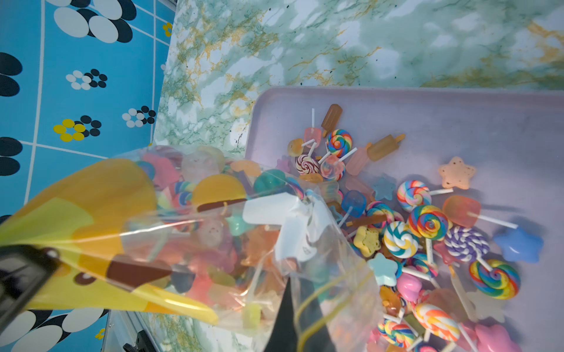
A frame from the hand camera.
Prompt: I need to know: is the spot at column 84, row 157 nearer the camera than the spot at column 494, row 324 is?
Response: No.

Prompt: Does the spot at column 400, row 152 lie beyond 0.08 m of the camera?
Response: Yes.

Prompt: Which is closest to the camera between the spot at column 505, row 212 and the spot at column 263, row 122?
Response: The spot at column 505, row 212.

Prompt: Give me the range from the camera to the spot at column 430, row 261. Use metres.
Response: Around 0.146 m.

